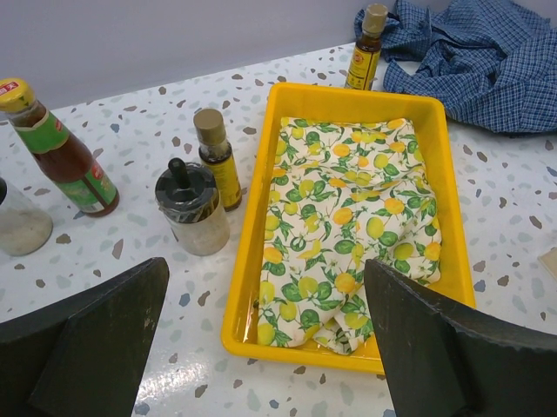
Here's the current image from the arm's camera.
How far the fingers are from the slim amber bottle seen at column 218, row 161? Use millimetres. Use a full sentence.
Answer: The gap between the jaw tips and the slim amber bottle seen at column 218, row 161 is about 240 mm.
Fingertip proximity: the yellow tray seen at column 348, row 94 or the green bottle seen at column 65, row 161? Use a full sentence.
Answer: Relative to the fingertips, the closer of the yellow tray and the green bottle seen at column 65, row 161 is the green bottle.
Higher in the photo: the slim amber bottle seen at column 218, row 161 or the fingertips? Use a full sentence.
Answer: In the photo, the slim amber bottle seen at column 218, row 161 appears higher than the fingertips.
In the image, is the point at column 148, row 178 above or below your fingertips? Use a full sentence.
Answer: The point at column 148, row 178 appears above the fingertips in the image.
